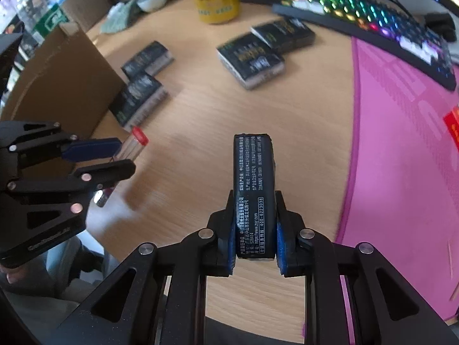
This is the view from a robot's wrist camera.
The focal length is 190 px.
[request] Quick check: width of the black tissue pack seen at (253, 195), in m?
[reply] 0.021 metres
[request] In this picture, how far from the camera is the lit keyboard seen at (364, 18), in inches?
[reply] 7.6 inches
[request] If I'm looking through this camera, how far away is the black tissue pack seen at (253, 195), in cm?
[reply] 9.6 centimetres
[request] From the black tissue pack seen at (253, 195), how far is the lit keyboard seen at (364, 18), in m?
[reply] 0.302 metres
